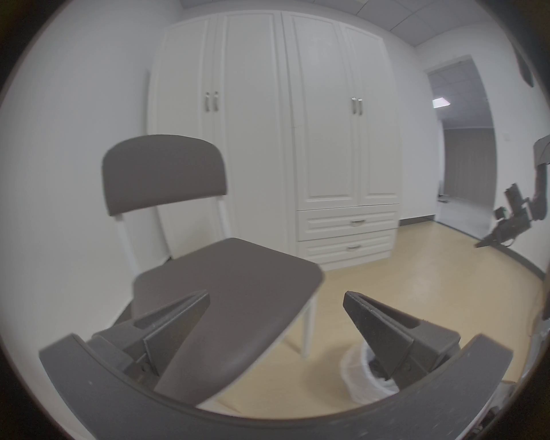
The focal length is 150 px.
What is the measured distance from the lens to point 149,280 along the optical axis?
0.927 feet

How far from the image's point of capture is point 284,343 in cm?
50.8

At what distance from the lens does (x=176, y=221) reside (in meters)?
0.746

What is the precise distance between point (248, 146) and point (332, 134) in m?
0.452

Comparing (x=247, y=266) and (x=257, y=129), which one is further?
(x=257, y=129)

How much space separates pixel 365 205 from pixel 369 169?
223 mm

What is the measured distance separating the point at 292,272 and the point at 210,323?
192 millimetres

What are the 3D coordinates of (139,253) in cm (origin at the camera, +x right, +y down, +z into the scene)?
(-84.0, 20.6, 70.8)

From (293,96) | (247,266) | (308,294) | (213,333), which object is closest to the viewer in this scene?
(213,333)

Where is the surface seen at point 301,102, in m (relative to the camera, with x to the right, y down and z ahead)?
(0.137, -0.610, 0.639)

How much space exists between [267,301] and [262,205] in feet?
1.927

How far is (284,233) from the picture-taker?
2.762 feet

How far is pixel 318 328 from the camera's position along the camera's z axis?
56.2cm

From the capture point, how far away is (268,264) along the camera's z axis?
0.352 metres

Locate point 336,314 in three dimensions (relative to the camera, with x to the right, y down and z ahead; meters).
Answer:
(0.301, 0.462, 0.624)

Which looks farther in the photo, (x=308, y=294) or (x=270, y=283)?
(x=270, y=283)

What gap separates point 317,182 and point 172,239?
90.2 cm

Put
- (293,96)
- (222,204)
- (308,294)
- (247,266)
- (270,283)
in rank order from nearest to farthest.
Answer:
(308,294), (270,283), (247,266), (222,204), (293,96)

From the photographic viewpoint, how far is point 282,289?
26.7 centimetres

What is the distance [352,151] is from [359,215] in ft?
1.283

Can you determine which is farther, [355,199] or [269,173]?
[355,199]

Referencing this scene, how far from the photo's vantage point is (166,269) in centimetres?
33.1

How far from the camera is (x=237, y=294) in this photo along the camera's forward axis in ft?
0.844
